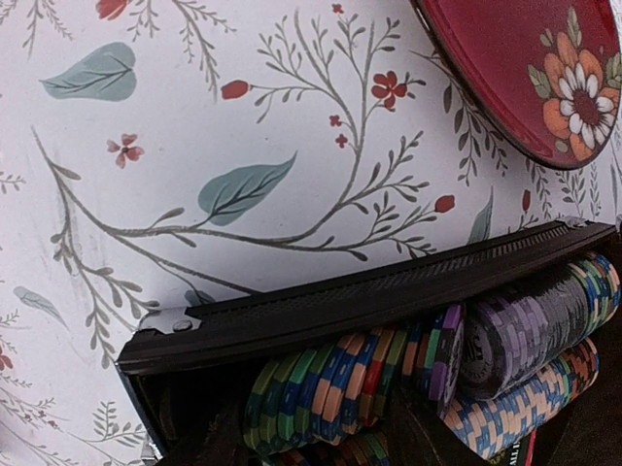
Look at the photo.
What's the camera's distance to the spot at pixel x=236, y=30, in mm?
87 millimetres
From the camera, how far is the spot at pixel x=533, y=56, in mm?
109 millimetres
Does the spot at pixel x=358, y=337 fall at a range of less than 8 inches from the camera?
yes
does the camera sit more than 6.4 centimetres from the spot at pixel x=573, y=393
yes
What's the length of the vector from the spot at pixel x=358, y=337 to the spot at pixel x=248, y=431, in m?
0.040 metres
